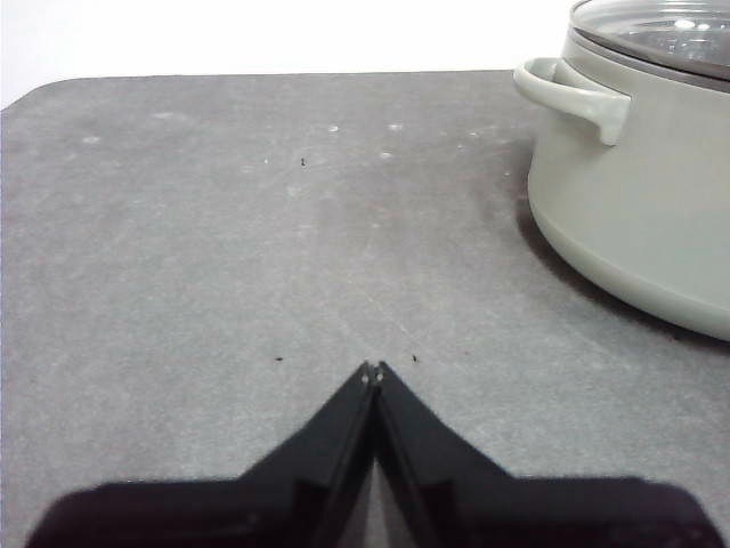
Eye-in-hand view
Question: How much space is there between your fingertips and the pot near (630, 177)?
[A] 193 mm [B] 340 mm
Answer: [A] 193 mm

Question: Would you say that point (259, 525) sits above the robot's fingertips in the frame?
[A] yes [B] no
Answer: [B] no

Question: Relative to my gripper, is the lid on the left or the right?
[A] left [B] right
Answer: [B] right

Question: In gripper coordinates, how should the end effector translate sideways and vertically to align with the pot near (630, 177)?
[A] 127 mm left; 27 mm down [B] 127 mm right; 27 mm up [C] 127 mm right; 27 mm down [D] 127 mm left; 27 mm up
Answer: [B] 127 mm right; 27 mm up

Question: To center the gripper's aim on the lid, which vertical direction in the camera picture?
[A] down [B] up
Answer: [B] up

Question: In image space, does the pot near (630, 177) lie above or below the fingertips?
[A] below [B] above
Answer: [B] above

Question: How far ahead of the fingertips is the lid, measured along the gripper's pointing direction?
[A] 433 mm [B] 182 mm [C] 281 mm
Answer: [C] 281 mm

